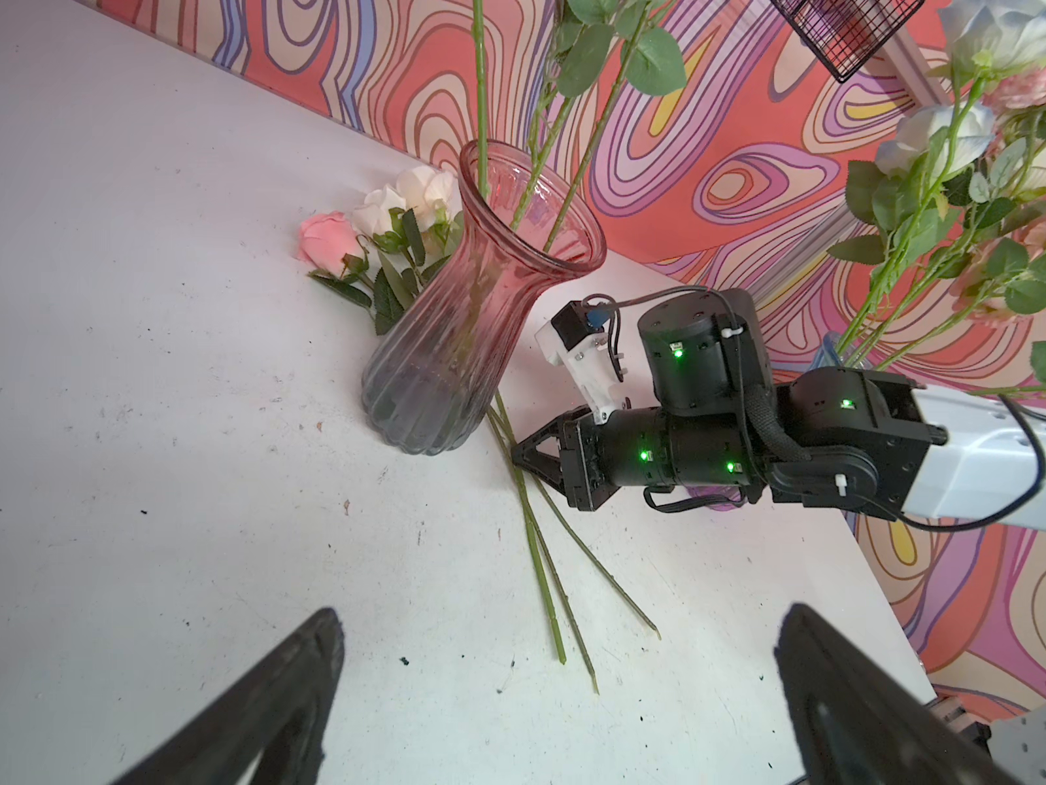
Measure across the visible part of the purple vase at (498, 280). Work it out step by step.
Physical size ≈ 21.6 cm
Edge pixels: (423, 453), (547, 171)
Apparent size = √((547 − 423)² + (453 − 171)²) = 308 px
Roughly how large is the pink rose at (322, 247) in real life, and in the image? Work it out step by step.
Physical size ≈ 4.9 cm
Edge pixels: (309, 262), (347, 221)
Apparent size = √((347 − 309)² + (262 − 221)²) = 56 px
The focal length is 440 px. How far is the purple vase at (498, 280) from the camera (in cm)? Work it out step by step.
Depth = focal length × physical size ÷ apparent size = 440 × 21.6 ÷ 308 = 30.9 cm
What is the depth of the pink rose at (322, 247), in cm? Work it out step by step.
Depth = focal length × physical size ÷ apparent size = 440 × 4.9 ÷ 56 = 38.5 cm
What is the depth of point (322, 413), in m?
0.344
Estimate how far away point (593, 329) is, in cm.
34.6
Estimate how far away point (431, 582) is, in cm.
32.1
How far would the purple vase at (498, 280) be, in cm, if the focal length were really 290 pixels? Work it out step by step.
Depth = focal length × physical size ÷ apparent size = 290 × 21.6 ÷ 308 = 20.3 cm
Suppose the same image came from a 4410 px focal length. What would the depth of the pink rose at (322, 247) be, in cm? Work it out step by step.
Depth = focal length × physical size ÷ apparent size = 4410 × 4.9 ÷ 56 = 385.9 cm
